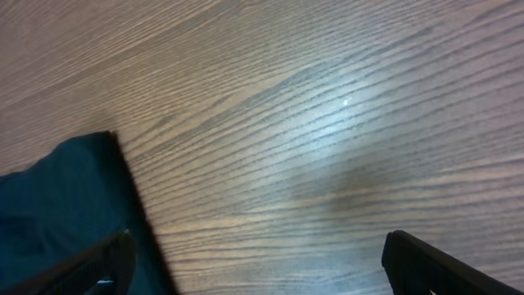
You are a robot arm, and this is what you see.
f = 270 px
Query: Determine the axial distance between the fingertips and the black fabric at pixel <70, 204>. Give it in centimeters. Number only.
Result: 19.1
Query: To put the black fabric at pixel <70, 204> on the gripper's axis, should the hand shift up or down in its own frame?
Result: down
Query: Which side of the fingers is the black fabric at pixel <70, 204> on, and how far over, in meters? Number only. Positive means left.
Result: 0.234
